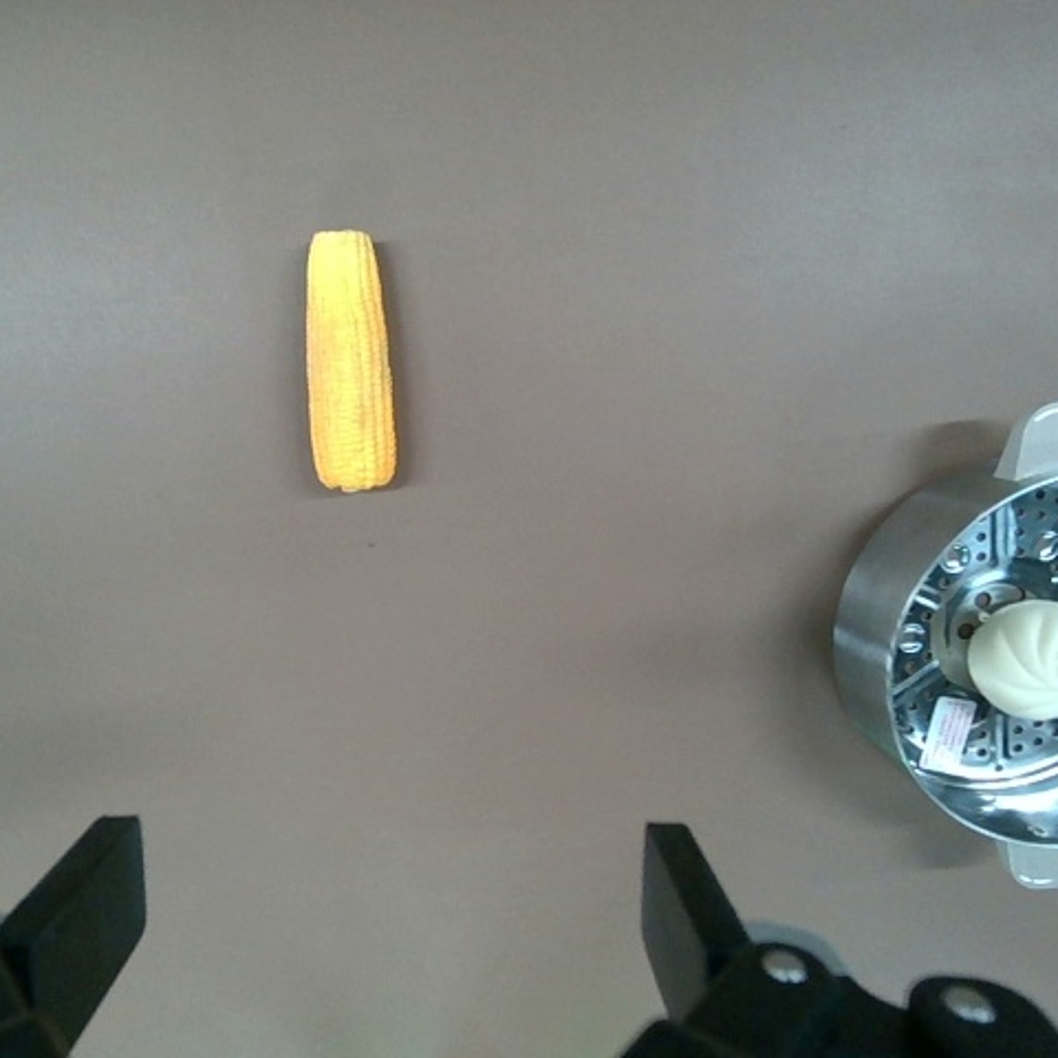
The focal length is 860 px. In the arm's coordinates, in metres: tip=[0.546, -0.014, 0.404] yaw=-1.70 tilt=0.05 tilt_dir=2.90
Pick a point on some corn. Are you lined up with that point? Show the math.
Corn: pixel (347, 331)
Where the gripper would land: (438, 521)
Gap right in the image ≈ -0.051 m
Gap up in the image ≈ 0.120 m
Image right, in the arm's axes = (cos(yaw), sin(yaw)) = (cos(-1.70), sin(-1.70)) = (-0.129, -0.992)
Image up, in the arm's axes = (-sin(yaw), cos(yaw)) = (0.992, -0.129)
Move = gap right × image right + gap up × image up = -0.051 × (-0.129, -0.992) + 0.120 × (0.992, -0.129) = (0.126, 0.035) m
New position = tip + move = (0.546, -0.014) + (0.126, 0.035) = (0.672, 0.021) m
Distance to move = √(0.126² + 0.035²) = 0.131 m
Lined up (within 0.02 m)? 0.131 ≥ 0.02, so no
